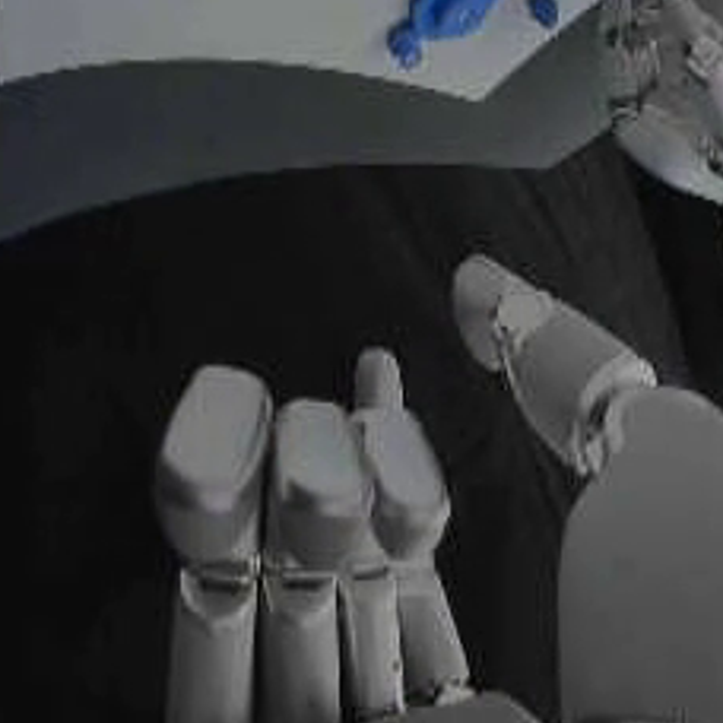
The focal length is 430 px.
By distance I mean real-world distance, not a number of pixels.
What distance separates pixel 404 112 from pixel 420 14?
147mm

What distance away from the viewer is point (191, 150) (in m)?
0.29

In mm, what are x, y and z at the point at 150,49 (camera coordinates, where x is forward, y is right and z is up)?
(190, -110, 125)

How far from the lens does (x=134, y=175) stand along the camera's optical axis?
272mm

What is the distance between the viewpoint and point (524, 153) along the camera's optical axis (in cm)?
66.6

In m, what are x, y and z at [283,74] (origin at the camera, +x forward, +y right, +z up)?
(0.269, -0.057, 0.152)

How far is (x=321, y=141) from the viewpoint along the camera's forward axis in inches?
14.60

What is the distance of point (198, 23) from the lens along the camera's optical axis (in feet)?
0.63

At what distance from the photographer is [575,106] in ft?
1.77

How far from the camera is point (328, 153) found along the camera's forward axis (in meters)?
0.40

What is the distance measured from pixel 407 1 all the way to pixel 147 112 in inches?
6.40

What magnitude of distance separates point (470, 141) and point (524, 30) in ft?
0.69

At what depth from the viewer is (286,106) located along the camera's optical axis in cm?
30.1

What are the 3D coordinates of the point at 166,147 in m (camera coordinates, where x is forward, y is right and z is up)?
(0.269, -0.132, 0.114)

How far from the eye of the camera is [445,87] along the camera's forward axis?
368 mm
